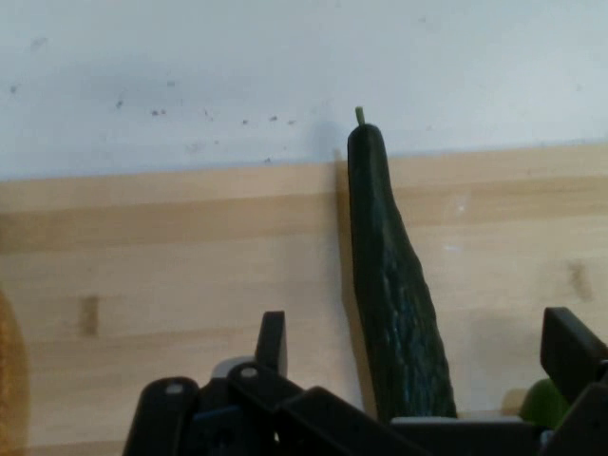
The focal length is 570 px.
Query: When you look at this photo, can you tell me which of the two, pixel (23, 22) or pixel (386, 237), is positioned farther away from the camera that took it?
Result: Measured from the camera, the farther of pixel (23, 22) and pixel (386, 237) is pixel (23, 22).
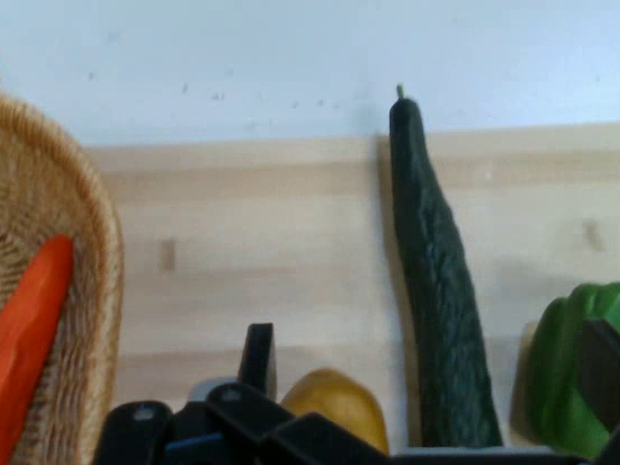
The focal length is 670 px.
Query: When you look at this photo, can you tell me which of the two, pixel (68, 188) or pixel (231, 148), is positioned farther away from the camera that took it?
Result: Measured from the camera, the farther of pixel (68, 188) and pixel (231, 148) is pixel (231, 148).
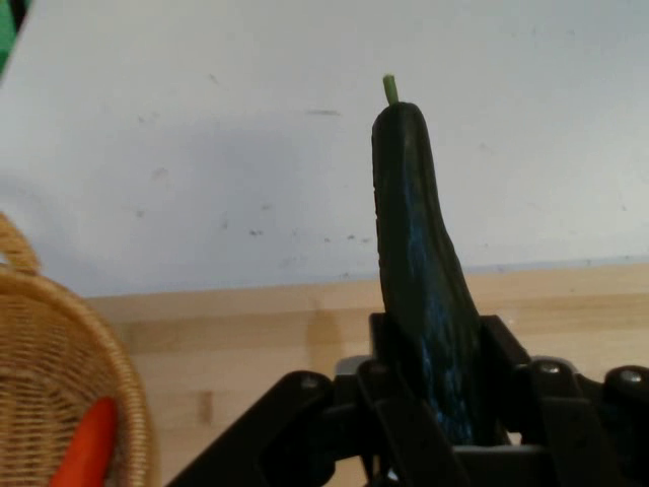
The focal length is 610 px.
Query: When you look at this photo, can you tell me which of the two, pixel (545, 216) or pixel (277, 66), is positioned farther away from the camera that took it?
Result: Measured from the camera, the farther of pixel (545, 216) and pixel (277, 66) is pixel (277, 66).
